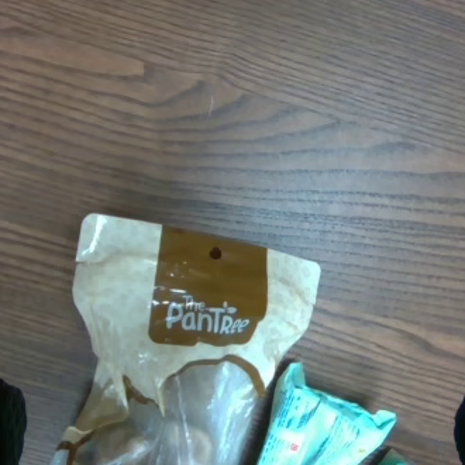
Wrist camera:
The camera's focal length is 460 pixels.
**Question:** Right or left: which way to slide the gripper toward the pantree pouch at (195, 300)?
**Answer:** left

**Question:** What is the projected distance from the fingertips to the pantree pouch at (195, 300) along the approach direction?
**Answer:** 143 millimeters

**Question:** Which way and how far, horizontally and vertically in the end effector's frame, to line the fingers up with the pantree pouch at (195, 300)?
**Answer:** left 22 millimeters, then down 68 millimeters

